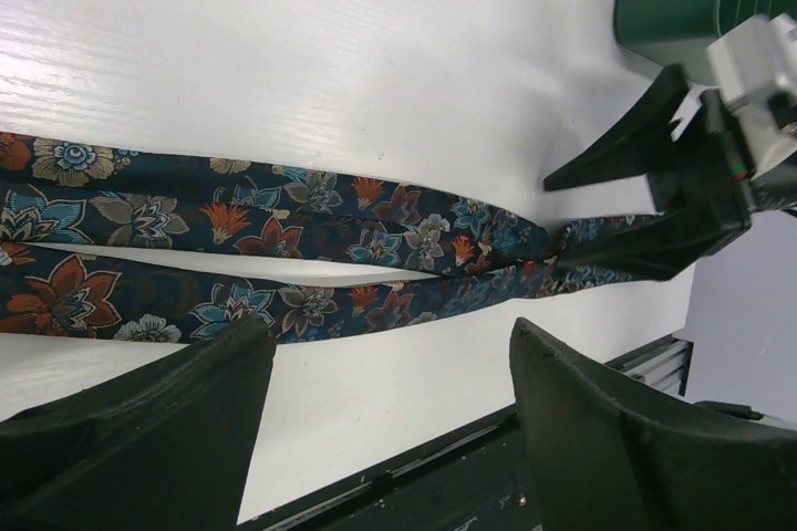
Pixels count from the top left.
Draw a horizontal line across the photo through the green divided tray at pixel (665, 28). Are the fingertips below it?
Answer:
yes
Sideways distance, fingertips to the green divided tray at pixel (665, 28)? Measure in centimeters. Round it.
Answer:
22 centimeters to the right
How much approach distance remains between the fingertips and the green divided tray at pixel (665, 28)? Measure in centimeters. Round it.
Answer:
33 centimeters
